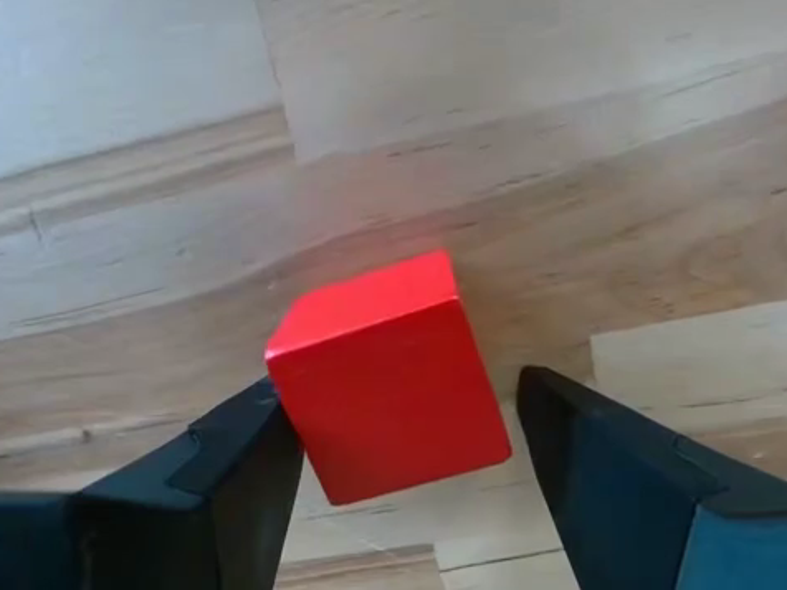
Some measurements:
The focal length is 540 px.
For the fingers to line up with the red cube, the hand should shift 0.8 cm left.
